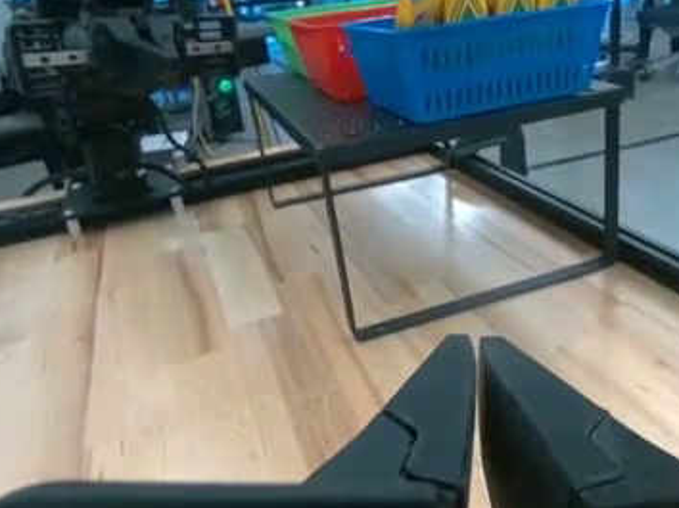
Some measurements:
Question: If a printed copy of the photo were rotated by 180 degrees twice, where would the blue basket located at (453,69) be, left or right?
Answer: Right

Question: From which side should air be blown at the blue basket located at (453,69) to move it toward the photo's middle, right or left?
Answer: Right

